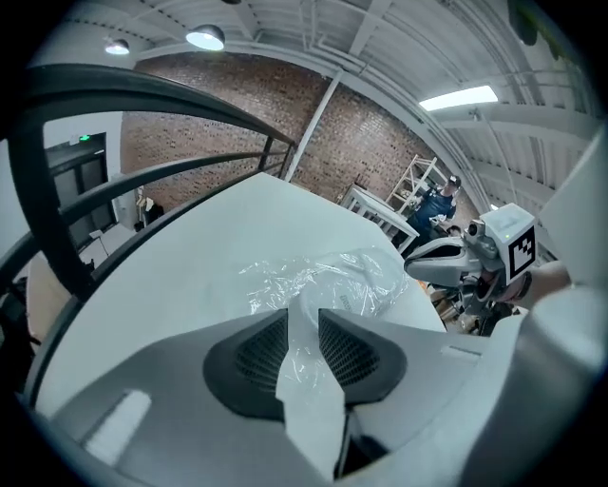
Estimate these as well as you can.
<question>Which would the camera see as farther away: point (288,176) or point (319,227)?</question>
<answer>Point (288,176)</answer>
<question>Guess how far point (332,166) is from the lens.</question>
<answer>About 2.53 m</answer>
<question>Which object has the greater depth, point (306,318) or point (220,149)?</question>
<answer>Point (220,149)</answer>
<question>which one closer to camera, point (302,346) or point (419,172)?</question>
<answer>Point (302,346)</answer>
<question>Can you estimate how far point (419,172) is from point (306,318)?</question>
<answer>About 3.54 m</answer>
